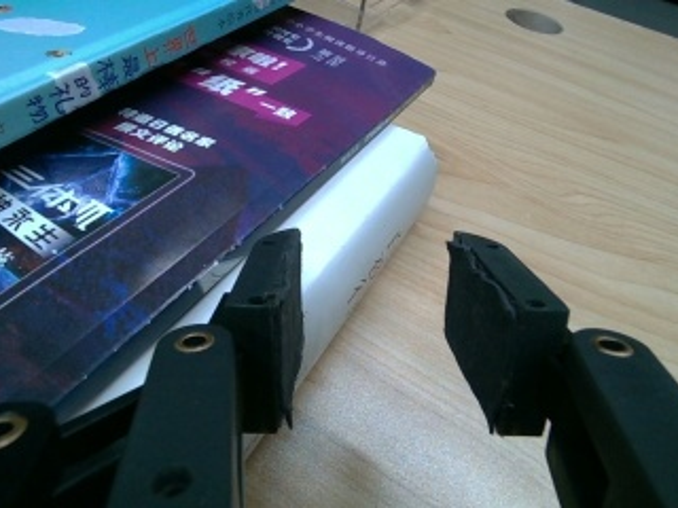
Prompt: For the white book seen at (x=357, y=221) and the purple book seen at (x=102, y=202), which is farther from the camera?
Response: white book

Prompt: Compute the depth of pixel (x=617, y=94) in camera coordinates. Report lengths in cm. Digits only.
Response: 31.6

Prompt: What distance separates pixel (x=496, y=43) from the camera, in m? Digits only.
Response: 0.344

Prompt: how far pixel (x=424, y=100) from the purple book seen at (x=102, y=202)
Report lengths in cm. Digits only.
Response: 20.4

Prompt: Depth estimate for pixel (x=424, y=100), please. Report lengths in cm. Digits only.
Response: 27.0

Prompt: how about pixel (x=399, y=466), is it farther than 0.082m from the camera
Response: Yes

